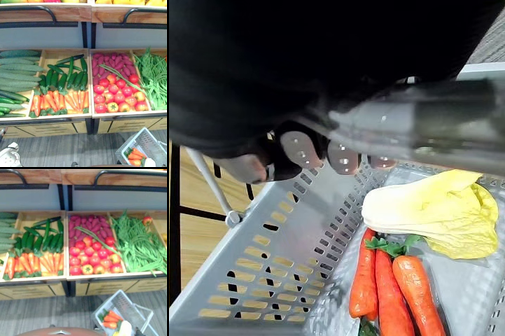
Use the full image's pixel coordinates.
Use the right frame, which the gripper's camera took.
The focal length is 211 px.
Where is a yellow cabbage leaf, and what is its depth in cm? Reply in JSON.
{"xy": [440, 213], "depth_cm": 25.4}
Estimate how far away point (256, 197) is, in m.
0.227
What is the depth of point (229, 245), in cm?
21.1
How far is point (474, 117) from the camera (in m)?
0.044
